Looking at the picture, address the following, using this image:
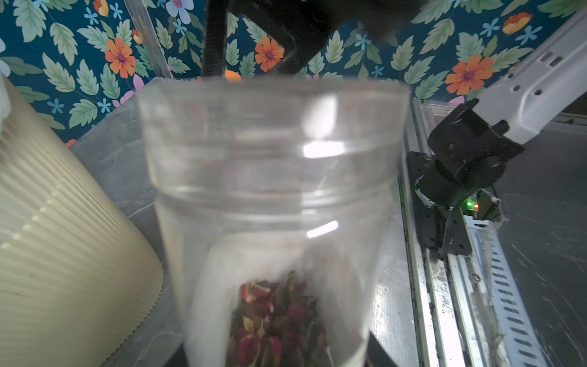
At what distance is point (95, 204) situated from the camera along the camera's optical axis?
196mm

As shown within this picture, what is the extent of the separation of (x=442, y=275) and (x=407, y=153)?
0.798ft

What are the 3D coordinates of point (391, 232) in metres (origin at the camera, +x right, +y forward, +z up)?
(0.181, 0.343, -0.075)

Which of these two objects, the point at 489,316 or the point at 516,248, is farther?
the point at 516,248

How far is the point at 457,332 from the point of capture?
260 mm

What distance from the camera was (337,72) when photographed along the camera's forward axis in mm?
575

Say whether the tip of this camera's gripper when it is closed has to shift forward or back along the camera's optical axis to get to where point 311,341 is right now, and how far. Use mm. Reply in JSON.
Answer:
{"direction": "back", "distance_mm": 31}

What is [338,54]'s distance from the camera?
0.55 metres

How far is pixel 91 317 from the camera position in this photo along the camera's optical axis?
210 mm

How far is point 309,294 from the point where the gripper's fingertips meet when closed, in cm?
1.5

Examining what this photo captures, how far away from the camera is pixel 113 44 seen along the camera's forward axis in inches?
21.32

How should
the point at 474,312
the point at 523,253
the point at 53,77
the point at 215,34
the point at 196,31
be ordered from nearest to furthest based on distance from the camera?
1. the point at 215,34
2. the point at 474,312
3. the point at 523,253
4. the point at 53,77
5. the point at 196,31

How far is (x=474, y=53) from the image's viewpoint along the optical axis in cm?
48.0

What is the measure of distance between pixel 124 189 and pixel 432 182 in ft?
1.80

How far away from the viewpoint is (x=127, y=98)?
60.1 centimetres

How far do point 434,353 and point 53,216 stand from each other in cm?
40.9

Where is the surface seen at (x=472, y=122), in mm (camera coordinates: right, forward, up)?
(233, 252, 73)

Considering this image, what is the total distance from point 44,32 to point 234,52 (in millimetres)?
396

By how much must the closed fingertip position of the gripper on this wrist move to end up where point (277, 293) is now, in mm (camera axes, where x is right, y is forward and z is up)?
(-2, -30, 18)

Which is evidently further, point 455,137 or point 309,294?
point 455,137

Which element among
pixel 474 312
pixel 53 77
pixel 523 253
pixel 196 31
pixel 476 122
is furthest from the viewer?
pixel 196 31

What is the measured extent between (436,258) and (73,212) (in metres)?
0.44

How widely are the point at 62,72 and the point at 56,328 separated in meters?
0.53

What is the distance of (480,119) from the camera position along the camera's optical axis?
246mm

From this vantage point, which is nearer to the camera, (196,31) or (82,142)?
(82,142)

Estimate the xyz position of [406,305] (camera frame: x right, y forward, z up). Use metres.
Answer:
(0.168, 0.279, -0.154)

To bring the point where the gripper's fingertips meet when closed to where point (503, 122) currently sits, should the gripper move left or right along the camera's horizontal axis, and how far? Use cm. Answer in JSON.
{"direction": "right", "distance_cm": 24.3}
